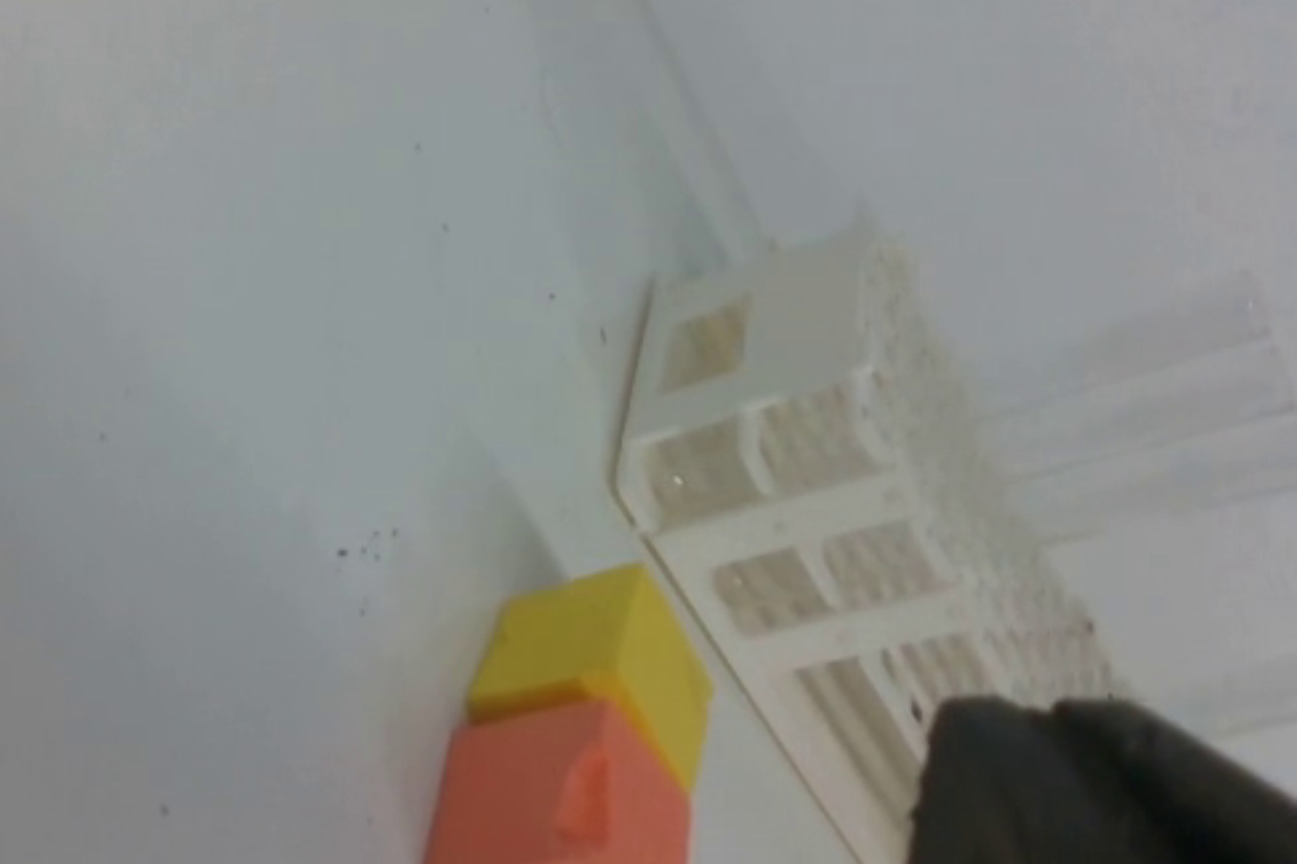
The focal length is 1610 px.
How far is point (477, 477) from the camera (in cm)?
35.4
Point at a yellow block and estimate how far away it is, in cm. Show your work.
Location: (591, 671)
Opposite edges: (498, 622), (710, 692)
Apparent span = √((710 − 498)² + (692 − 622)²) = 223 px
True span ≈ 4.6 cm
Distance from the camera = focal length × true span ÷ apparent span = 1610 × 4.6 ÷ 223 = 33.2 cm
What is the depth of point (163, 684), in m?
0.247
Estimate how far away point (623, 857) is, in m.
0.279
